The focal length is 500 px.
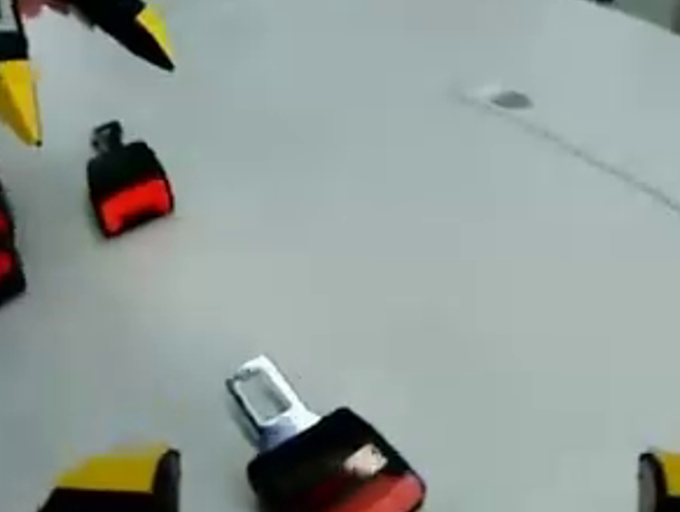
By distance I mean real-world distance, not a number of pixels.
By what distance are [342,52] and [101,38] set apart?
0.38m

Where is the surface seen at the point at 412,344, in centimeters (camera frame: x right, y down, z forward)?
(3.3, 4.1, 22.1)

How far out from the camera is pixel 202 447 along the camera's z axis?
0.18m

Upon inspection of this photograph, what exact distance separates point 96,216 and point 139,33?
0.381 ft

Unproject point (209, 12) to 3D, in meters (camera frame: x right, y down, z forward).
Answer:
(-0.202, -0.356, 0.652)

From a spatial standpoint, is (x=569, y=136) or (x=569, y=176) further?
(x=569, y=136)

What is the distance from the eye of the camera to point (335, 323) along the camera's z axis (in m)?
0.23

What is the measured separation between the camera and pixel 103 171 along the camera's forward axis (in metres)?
0.28

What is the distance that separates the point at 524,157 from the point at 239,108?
0.23 meters

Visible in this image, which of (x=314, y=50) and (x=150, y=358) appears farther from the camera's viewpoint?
(x=314, y=50)

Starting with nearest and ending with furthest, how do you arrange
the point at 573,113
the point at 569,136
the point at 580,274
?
1. the point at 580,274
2. the point at 569,136
3. the point at 573,113

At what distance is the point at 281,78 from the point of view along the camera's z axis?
1.461 ft

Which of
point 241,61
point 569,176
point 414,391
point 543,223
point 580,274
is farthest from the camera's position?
point 241,61

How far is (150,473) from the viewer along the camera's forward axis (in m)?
0.08

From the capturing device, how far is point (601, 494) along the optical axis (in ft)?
0.53

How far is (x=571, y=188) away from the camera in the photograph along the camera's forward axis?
31.1 centimetres

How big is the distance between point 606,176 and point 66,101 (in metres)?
0.51

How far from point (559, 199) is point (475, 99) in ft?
0.50

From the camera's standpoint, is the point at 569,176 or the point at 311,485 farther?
the point at 569,176

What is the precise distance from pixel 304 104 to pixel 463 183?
0.16 meters

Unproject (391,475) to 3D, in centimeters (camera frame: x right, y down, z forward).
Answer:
(1.5, 7.2, 14.9)

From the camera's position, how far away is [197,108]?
404 mm

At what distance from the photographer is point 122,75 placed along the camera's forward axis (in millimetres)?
477
